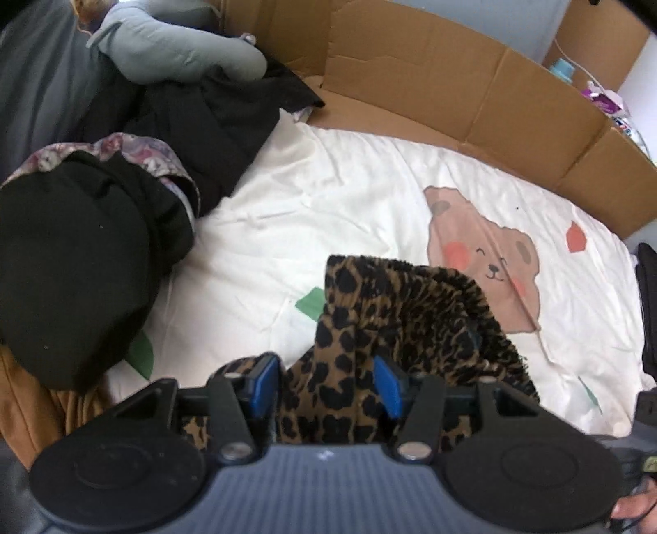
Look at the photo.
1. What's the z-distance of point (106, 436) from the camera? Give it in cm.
Looks like 5.1cm.
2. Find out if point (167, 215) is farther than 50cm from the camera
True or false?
false
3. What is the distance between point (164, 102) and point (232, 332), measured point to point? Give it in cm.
Looks like 30.9cm.
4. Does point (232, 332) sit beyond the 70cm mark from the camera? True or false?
false
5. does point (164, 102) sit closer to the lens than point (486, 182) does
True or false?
true
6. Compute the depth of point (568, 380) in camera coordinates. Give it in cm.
About 28.3cm.
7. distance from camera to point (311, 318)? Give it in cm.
Approximately 30.1cm.
